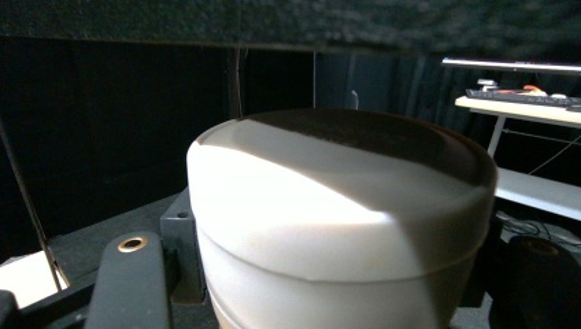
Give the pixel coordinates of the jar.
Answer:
(336, 226)

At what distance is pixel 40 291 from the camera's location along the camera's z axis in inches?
15.18
